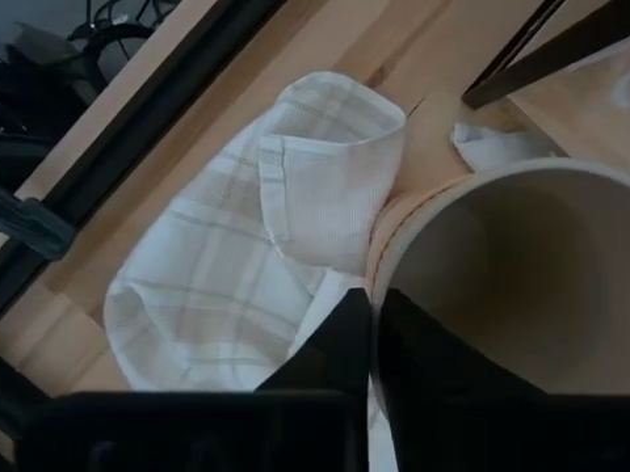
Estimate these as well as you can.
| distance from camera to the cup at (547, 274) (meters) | 0.144 |
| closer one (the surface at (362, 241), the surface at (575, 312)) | surface at (575, 312) |
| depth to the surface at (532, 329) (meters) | 0.147 |
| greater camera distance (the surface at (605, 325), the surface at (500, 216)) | surface at (500, 216) |
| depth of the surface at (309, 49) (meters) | 0.235 |
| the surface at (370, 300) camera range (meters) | 0.098 |
